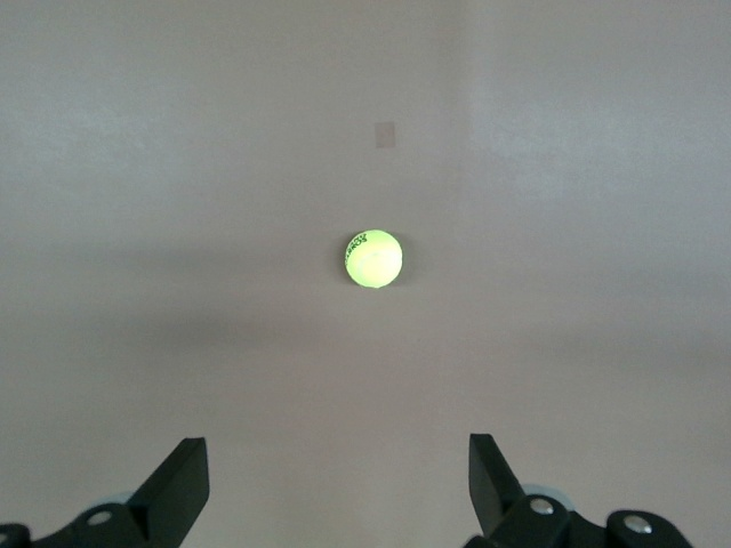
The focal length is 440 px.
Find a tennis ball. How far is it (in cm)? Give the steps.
Location: (374, 250)
Edge pixels: (373, 230), (373, 287)
Span in the image = 287 − 230 = 57 px
Actual span ≈ 6.6 cm
Depth = focal length × actual span / span in the image = 440 × 6.6 / 57 = 50.9 cm
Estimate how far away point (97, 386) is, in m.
0.59
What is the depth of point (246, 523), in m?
0.64
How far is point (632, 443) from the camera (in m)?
0.62
